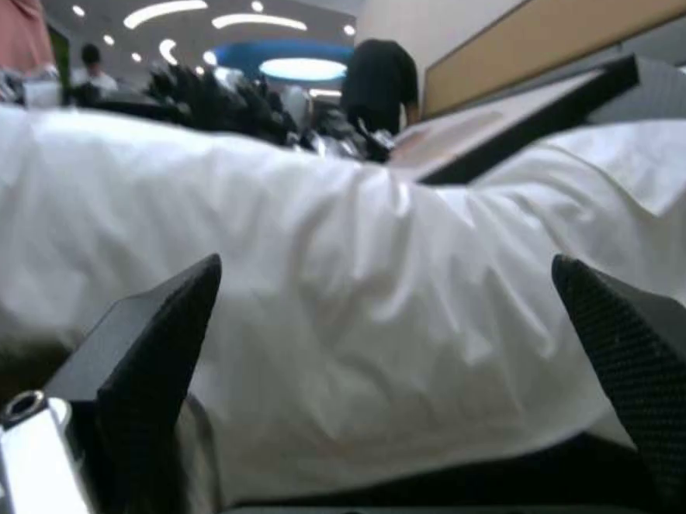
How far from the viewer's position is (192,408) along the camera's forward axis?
343 mm

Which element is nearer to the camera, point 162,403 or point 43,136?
point 162,403

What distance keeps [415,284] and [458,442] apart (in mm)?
153

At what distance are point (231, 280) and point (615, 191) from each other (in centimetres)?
43.5

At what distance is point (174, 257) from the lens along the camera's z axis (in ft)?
1.109

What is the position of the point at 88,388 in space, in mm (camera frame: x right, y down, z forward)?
(-48, 19, 72)

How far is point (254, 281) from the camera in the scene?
13.73 inches

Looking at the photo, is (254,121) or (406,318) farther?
(254,121)

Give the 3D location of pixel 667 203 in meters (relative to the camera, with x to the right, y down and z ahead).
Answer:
(0.370, -0.046, 0.416)

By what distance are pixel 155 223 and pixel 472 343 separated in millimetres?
326

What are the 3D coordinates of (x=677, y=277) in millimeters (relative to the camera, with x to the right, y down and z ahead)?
(384, 17, 419)

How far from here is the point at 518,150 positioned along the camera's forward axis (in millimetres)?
517

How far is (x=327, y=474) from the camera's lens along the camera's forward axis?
0.398 m

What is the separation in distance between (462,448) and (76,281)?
1.328ft

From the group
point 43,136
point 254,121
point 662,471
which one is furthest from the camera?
point 254,121

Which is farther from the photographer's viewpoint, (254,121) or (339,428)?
(254,121)

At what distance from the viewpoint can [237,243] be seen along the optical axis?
350mm

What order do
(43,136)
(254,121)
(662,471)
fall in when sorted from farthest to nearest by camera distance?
1. (254,121)
2. (43,136)
3. (662,471)

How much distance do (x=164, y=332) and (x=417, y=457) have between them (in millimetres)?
387

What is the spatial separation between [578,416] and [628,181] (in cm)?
21.6

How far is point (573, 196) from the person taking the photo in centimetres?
44.1

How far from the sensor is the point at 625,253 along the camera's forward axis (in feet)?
1.384

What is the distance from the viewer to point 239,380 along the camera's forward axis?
349 mm
